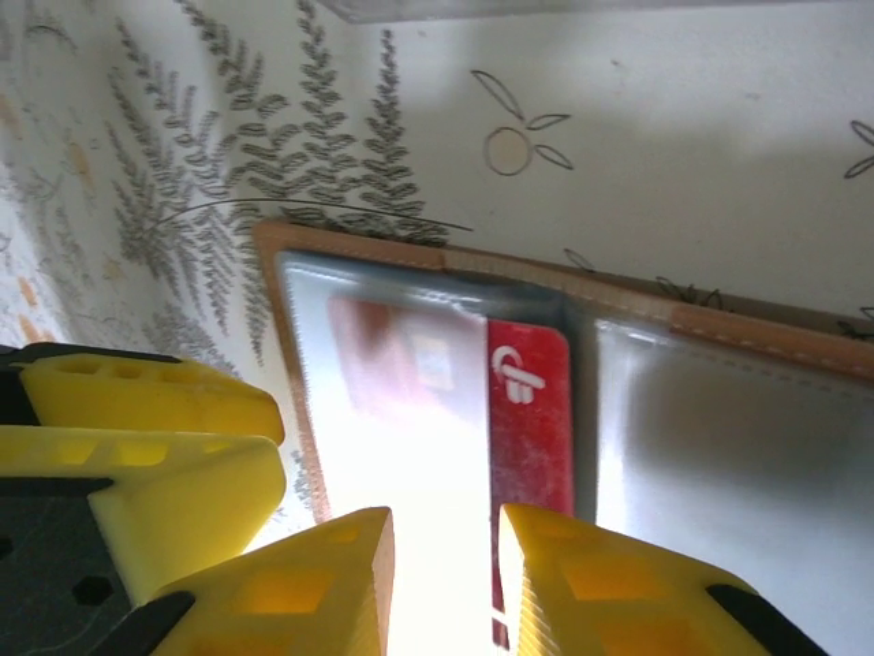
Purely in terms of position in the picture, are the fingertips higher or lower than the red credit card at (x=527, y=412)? Lower.
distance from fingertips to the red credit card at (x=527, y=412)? 25 millimeters.
